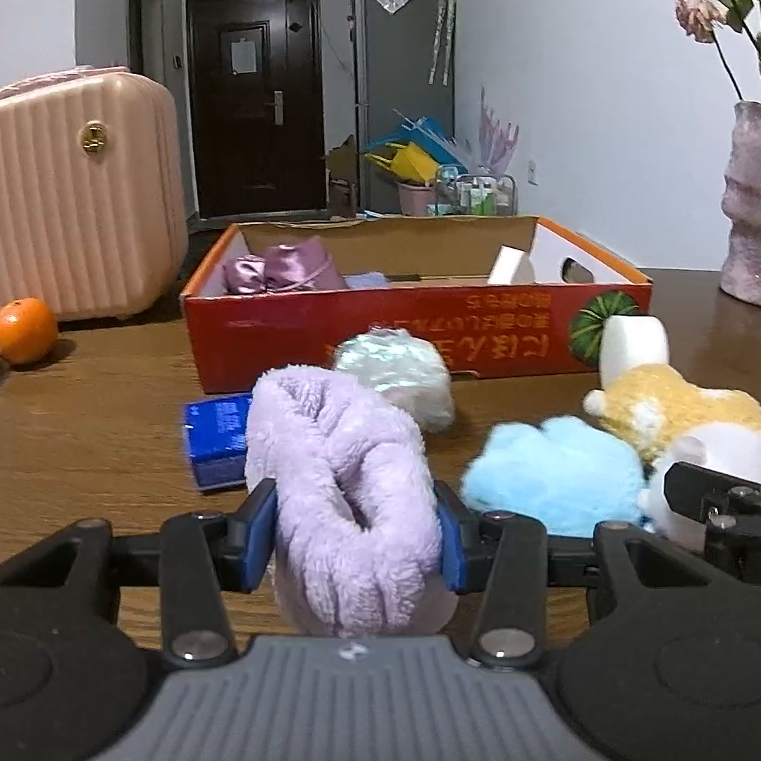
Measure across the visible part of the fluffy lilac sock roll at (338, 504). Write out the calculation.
Actual size ≈ 4.0 cm
Edge pixels: (277, 517), (432, 485)
Size in the image = √((432 - 277)² + (517 - 485)²) = 158 px
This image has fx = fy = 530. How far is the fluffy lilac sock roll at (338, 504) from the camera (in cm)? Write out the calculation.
Depth = focal length × actual size / size in the image = 530 × 4.0 / 158 = 13.4 cm
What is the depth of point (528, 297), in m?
0.33
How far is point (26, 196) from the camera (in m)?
0.40
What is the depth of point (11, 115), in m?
0.36
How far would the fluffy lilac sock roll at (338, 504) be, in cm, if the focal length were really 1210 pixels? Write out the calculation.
Depth = focal length × actual size / size in the image = 1210 × 4.0 / 158 = 30.6 cm
